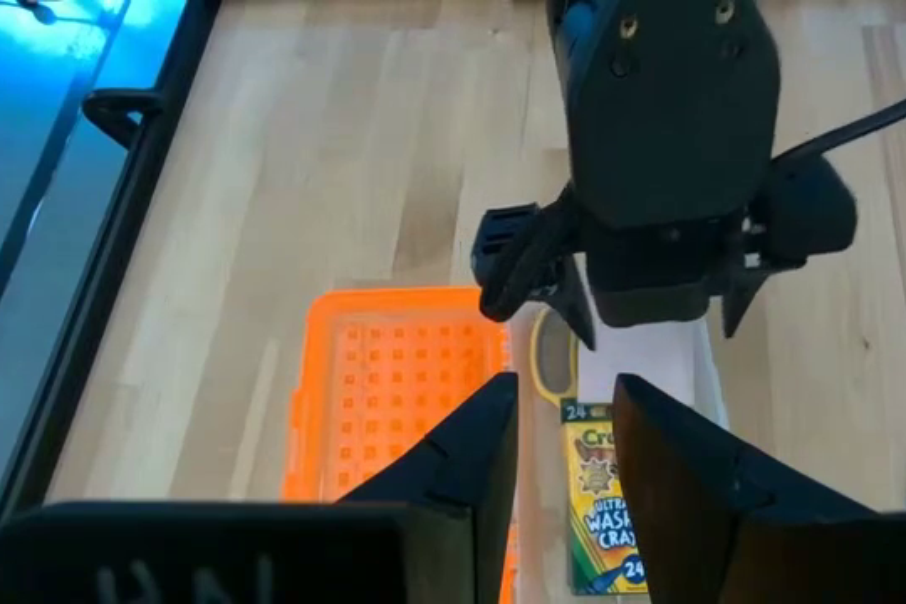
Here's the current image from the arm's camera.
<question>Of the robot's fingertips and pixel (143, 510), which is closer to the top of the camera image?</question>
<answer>the robot's fingertips</answer>
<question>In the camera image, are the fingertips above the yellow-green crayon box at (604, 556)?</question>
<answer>yes</answer>
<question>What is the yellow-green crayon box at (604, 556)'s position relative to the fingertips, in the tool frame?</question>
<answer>right: 2 inches / down: 7 inches / forward: 6 inches</answer>
